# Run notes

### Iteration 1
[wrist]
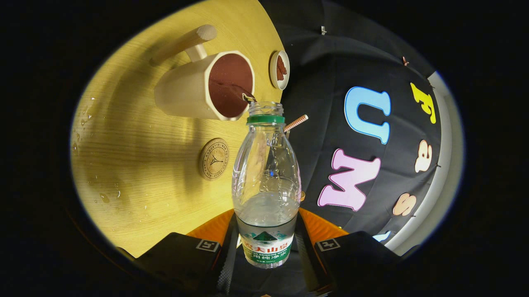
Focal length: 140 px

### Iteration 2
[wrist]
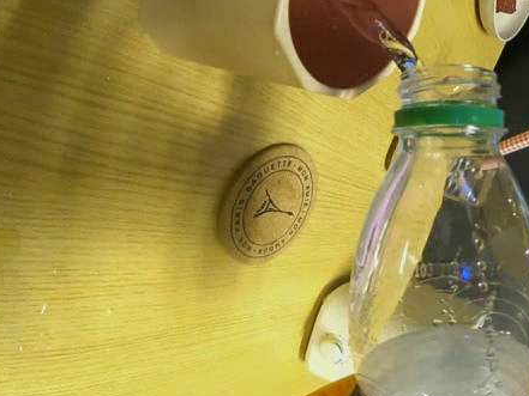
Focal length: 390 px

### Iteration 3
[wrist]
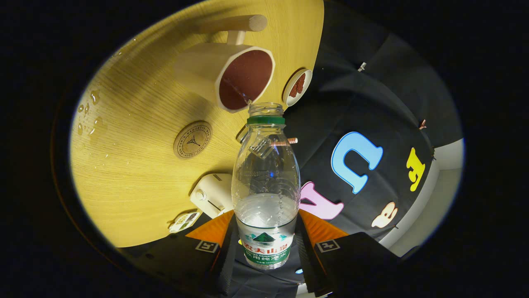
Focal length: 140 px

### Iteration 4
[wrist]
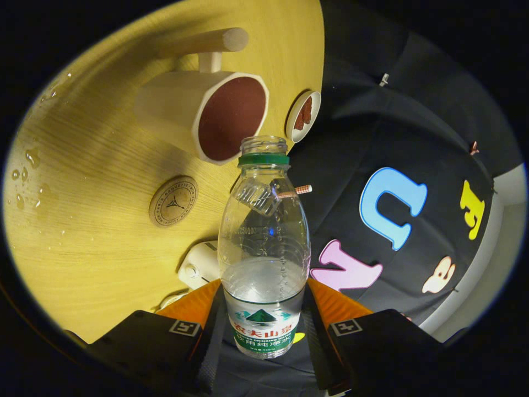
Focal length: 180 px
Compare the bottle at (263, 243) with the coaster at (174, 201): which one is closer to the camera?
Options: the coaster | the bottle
the bottle

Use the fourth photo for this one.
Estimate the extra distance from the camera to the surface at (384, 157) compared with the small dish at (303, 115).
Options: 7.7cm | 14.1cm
14.1cm

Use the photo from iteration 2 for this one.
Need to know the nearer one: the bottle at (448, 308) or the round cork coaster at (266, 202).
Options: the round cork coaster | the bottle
the bottle

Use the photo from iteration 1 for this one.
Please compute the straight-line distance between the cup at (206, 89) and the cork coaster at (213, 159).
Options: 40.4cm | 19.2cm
19.2cm

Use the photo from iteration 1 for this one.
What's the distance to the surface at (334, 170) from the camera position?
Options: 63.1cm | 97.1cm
63.1cm

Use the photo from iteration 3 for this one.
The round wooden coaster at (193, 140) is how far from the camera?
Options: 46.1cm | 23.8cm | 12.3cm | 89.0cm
23.8cm

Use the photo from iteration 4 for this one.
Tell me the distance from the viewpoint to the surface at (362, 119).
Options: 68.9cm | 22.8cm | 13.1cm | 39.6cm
68.9cm

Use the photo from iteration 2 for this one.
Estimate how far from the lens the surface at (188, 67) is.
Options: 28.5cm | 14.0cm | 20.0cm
20.0cm

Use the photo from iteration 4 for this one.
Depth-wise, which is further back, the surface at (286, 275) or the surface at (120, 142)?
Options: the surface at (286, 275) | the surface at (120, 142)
the surface at (120, 142)

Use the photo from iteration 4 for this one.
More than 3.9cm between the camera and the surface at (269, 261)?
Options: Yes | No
Yes

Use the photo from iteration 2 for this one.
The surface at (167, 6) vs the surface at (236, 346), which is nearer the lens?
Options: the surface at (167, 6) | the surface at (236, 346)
the surface at (167, 6)

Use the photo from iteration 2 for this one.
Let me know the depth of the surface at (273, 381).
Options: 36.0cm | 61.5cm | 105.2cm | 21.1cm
36.0cm

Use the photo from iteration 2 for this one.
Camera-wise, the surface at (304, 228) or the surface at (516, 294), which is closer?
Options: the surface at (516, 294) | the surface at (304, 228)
the surface at (516, 294)

